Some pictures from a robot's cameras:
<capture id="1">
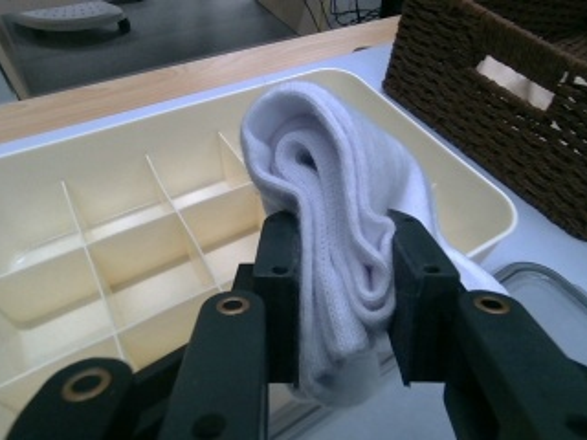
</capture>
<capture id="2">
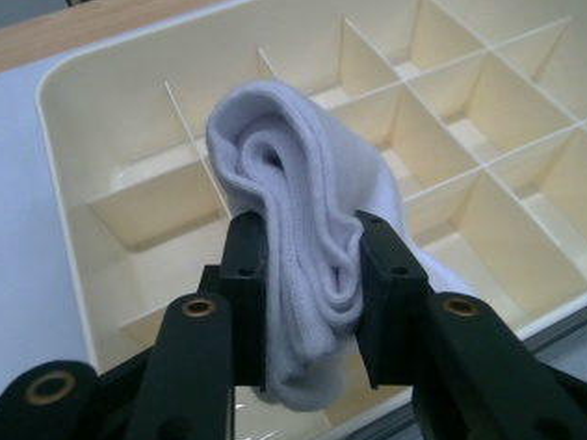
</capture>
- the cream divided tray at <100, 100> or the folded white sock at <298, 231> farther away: the cream divided tray
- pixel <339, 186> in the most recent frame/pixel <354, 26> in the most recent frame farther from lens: pixel <354, 26> in the most recent frame
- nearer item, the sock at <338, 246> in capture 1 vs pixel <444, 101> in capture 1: the sock at <338, 246> in capture 1
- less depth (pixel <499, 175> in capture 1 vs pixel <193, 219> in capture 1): pixel <193, 219> in capture 1
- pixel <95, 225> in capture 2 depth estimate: 178 millimetres
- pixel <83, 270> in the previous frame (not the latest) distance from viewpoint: 244 millimetres
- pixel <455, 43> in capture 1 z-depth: 348 millimetres
